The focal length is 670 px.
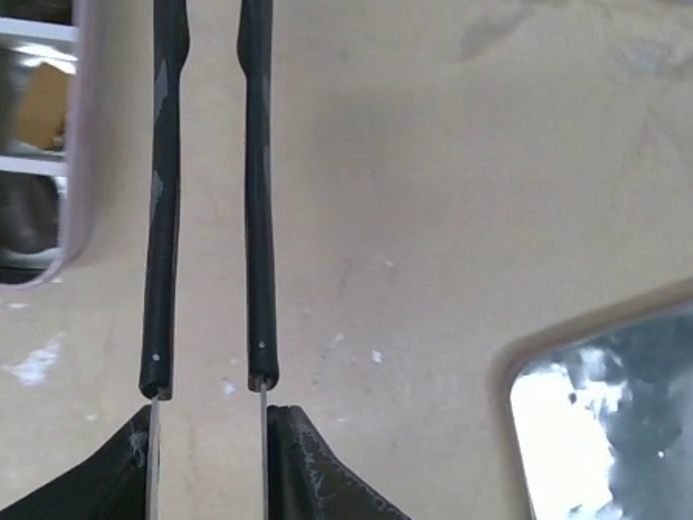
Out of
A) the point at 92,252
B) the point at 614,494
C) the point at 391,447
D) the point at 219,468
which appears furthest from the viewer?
the point at 614,494

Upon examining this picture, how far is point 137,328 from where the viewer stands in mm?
290

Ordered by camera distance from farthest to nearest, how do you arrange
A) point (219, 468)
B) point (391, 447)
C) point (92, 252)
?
point (391, 447) > point (219, 468) > point (92, 252)

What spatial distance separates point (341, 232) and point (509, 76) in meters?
0.103

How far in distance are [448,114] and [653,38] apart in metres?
0.103

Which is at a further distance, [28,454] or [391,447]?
[391,447]

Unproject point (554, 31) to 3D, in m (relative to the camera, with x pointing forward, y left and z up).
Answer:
(0.320, -0.092, 0.102)

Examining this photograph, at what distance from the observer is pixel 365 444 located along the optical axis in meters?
0.323

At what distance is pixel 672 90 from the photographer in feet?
1.109

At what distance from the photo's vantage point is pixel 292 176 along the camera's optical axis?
11.77 inches

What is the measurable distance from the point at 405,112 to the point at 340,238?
6.3cm

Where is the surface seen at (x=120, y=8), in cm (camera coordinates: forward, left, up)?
(27.3, 9.4, 10.4)

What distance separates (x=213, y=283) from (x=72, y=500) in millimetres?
214

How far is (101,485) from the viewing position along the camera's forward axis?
0.299 ft

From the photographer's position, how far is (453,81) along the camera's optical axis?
312 millimetres

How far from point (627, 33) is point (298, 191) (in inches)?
6.61

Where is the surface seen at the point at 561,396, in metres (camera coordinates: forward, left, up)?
(0.339, -0.104, -0.068)

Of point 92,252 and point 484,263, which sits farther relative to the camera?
point 484,263

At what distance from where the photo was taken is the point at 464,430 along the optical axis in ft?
1.099

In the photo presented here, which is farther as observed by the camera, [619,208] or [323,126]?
[619,208]

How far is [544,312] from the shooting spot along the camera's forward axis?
13.28 inches

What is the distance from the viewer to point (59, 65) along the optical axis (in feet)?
0.848

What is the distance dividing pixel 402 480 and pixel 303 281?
0.113 metres
